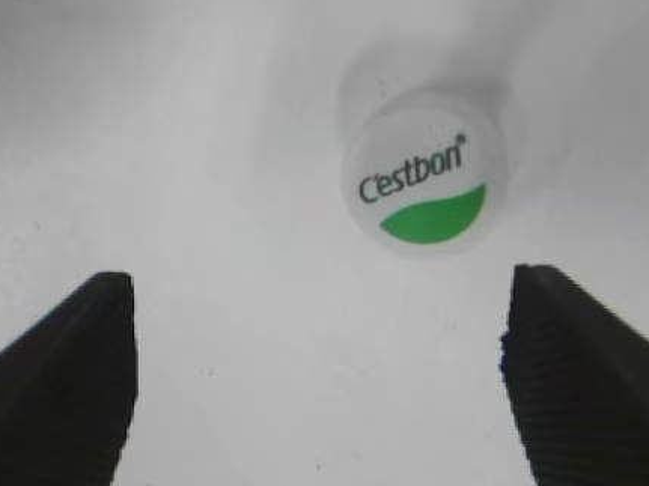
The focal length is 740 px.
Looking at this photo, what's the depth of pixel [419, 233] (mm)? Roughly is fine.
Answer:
142 millimetres.
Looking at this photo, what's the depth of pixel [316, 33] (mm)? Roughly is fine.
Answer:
142 millimetres.
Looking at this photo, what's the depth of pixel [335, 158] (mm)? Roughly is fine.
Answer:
152 millimetres.
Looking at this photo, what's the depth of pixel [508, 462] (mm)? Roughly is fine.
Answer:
168 millimetres.
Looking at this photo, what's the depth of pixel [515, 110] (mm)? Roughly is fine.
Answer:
138 millimetres.
